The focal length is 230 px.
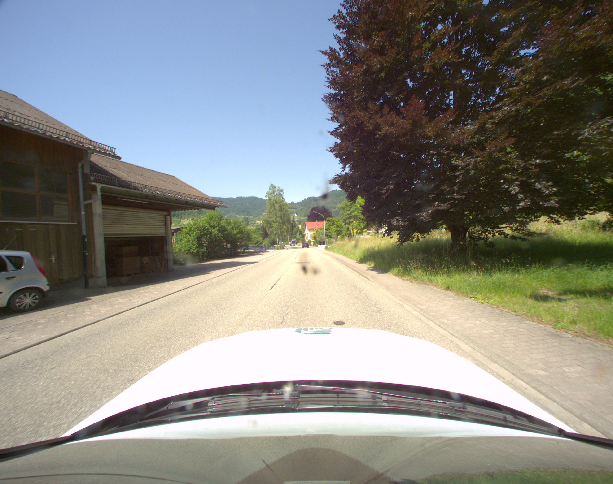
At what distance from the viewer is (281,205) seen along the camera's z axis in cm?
5914

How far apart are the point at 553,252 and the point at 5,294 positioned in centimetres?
1627

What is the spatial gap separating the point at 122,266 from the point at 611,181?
79.5 feet

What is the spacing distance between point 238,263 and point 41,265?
548 inches

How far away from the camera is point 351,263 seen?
1446cm

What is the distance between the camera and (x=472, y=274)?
256 inches

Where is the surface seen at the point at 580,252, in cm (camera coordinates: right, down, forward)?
(843, 37, 716)

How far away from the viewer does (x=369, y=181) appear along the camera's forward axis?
7.77 meters

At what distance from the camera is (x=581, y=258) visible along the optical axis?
705 cm

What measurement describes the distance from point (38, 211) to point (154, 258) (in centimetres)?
1007

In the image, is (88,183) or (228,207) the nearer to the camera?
(88,183)

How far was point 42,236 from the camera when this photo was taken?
7750 mm

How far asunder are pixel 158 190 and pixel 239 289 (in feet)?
28.5

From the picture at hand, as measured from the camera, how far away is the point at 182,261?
23.6 metres

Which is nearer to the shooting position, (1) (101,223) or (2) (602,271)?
(2) (602,271)

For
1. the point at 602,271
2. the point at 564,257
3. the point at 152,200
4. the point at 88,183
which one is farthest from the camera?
the point at 152,200

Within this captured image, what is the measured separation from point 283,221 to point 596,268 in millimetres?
57499

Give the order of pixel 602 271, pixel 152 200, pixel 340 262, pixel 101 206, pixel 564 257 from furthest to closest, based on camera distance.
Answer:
pixel 340 262 > pixel 152 200 > pixel 101 206 > pixel 564 257 > pixel 602 271

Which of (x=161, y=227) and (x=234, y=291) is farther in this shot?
(x=161, y=227)

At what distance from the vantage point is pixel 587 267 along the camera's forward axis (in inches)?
238

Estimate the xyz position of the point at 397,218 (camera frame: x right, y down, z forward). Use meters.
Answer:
(2.77, -0.69, 7.36)

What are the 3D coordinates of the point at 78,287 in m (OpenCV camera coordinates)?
(-8.97, 1.80, 8.84)

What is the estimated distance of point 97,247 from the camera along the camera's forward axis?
31.3ft
